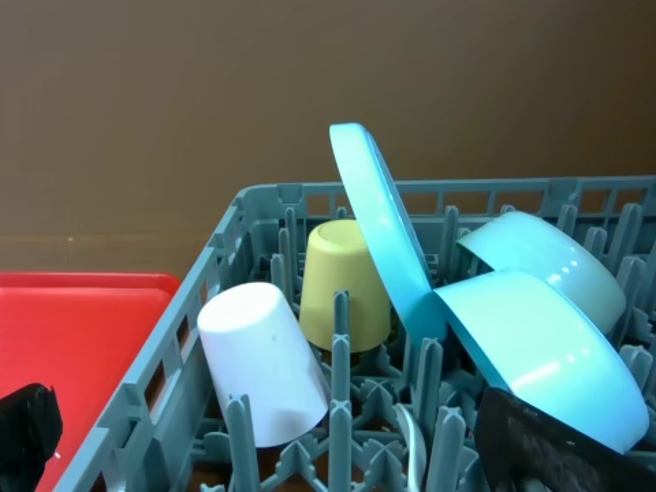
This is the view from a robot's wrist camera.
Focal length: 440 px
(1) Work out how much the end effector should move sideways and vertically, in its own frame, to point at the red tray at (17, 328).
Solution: It's 25.7cm left and 19.6cm down.
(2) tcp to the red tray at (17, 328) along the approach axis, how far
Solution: Approximately 30.4cm.
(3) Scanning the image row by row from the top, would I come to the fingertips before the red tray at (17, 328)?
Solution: No.
